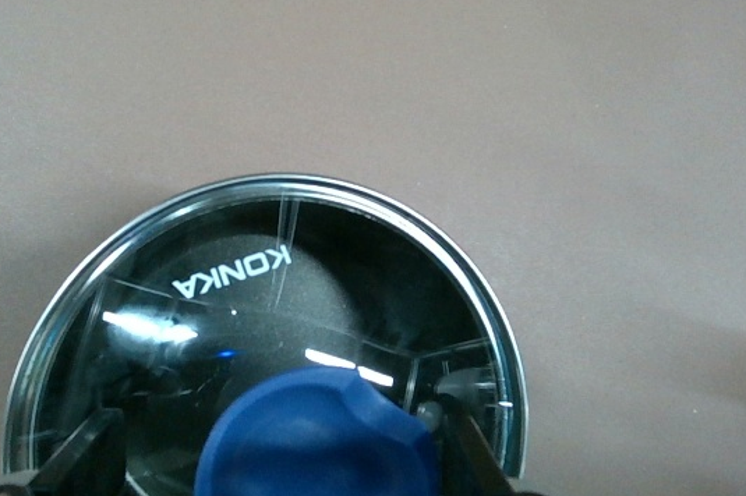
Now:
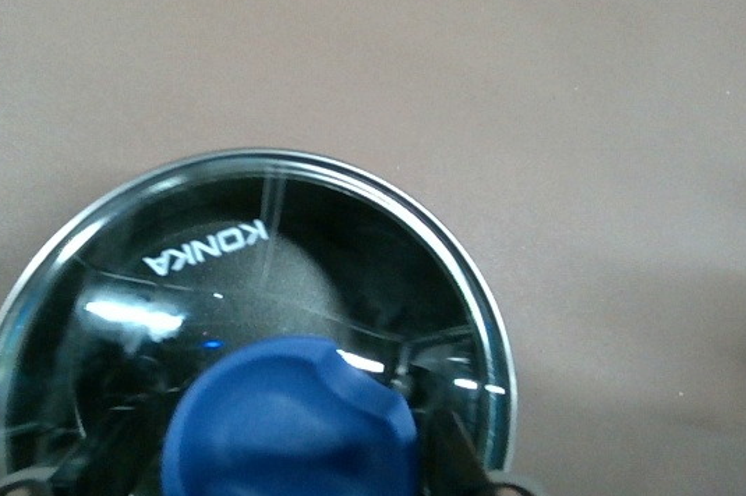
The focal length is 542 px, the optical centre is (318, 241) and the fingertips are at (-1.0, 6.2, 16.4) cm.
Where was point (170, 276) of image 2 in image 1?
[196, 297]
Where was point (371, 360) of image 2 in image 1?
[382, 373]
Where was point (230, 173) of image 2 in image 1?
[255, 196]
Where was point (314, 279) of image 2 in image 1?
[337, 296]
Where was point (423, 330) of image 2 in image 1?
[433, 346]
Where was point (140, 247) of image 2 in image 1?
[165, 259]
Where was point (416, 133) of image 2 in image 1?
[437, 149]
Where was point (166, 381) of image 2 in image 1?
[182, 386]
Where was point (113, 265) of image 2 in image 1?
[139, 276]
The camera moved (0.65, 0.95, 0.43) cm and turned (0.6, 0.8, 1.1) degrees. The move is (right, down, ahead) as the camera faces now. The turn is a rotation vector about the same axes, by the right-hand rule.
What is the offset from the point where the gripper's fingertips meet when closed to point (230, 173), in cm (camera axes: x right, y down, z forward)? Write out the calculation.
In image 1: (255, 196)
Lens distortion: small
Corrected for the turn = (255, 196) rotated by (-0.6, -0.8, -1.1) degrees = (247, 203)
Disparity in y = 203 − 173 = 30 px
Pixels from centre = 203 − 241 = -38 px
Depth = (focal length × move down − pixels from centre × move ahead) ÷ disparity = (542 × 0.95 − (-38) × 0.43) ÷ 30 = (514.9 − (-16.34)) ÷ 30 = 531.24 ÷ 30 = 17.7 cm
Right of the camera = (x − centre x) × depth ÷ focal length = (230 − 318) × 17.7 ÷ 542 = -2.9 cm
Down from the camera = (y − centre y) × depth ÷ focal length = (173 − 241) × 17.7 ÷ 542 = -2.2 cm
From the fingertips = (right, down, depth) − fingertips = (-2.9, -2.2, 17.7) − (-1.0, 6.2, 16.4) = (-1.9, -8.4, 1.3) cm
Is that point where the fingertips would close? no
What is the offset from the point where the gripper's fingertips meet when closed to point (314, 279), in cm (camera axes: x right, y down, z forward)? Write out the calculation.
In image 1: (337, 296)
Lens distortion: small
Corrected for the turn = (337, 296) rotated by (-0.6, -0.8, -1.1) degrees = (331, 301)
Disparity in y = 301 − 279 = 22 px
Pixels from centre = 301 − 241 = 60 px
Depth = (focal length × move down − pixels from centre × move ahead) ÷ disparity = (542 × 0.95 − 60 × 0.43) ÷ 22 = (514.9 − 25.8) ÷ 22 = 489.1 ÷ 22 = 22.2 cm
Right of the camera = (x − centre x) × depth ÷ focal length = (314 − 318) × 22.2 ÷ 542 = -0.2 cm
Down from the camera = (y − centre y) × depth ÷ focal length = (279 − 241) × 22.2 ÷ 542 = 1.6 cm
From the fingertips = (right, down, depth) − fingertips = (-0.2, 1.6, 22.2) − (-1.0, 6.2, 16.4) = (0.8, -4.6, 5.8) cm
Is that point where the fingertips would close? no
